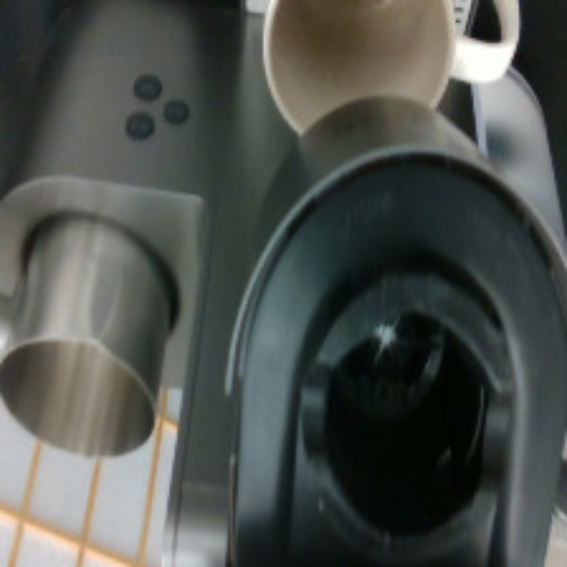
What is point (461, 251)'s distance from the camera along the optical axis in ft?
0.564

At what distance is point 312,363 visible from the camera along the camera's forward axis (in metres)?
0.174

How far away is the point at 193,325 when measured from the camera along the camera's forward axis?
0.307m

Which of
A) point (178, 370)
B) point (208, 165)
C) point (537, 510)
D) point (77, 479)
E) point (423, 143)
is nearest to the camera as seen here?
point (423, 143)

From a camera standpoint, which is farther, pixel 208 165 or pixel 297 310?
pixel 208 165

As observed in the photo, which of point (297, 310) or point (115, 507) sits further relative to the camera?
point (115, 507)

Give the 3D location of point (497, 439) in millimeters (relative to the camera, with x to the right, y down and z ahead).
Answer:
(60, 30, 182)

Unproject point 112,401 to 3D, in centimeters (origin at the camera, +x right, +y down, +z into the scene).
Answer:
(-11.2, 4.9, 39.0)

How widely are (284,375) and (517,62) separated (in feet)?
1.059

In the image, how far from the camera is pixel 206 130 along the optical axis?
1.187 feet

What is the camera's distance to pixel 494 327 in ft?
0.572

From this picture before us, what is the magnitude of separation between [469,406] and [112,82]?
0.266 meters

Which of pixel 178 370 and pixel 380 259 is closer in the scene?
pixel 380 259

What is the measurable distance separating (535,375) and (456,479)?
0.031 meters

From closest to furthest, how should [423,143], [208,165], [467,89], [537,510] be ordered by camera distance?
1. [423,143]
2. [537,510]
3. [208,165]
4. [467,89]

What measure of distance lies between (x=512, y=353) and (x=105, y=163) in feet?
0.794

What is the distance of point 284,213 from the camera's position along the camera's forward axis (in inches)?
6.82

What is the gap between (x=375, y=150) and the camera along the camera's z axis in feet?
0.548

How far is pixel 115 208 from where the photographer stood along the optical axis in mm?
349

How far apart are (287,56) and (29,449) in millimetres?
444

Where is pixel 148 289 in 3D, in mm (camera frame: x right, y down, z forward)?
(-85, 2, 364)

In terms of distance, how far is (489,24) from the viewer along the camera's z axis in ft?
1.336

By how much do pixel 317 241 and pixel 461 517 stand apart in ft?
0.226
